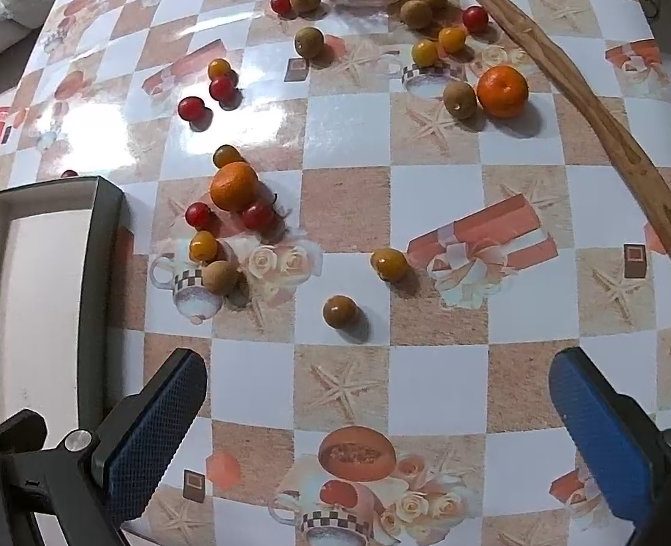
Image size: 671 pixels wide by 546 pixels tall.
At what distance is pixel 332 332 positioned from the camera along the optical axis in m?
0.279

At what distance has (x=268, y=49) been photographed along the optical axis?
1.062 ft

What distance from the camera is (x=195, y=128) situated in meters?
0.326

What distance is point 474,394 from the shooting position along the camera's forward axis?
0.254m

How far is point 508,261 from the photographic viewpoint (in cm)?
26.0

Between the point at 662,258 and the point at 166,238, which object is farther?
the point at 166,238

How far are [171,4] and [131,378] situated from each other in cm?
39.0

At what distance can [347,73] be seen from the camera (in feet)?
0.998

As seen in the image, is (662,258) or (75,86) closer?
(662,258)

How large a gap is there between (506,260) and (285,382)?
17.5cm

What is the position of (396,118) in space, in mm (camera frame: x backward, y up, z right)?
(-291, 117, 45)

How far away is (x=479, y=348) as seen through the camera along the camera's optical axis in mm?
257

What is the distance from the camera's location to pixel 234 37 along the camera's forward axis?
1.097ft

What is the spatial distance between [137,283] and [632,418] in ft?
1.115

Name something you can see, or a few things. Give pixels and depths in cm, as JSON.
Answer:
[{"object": "long wooden stick", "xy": [573, 94], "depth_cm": 25.3}, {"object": "tray among cherry tomatoes", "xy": [200, 215], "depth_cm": 29.7}]

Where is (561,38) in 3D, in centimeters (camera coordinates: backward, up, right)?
(-27.0, 20.1, 19.2)

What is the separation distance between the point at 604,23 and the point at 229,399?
0.453 m
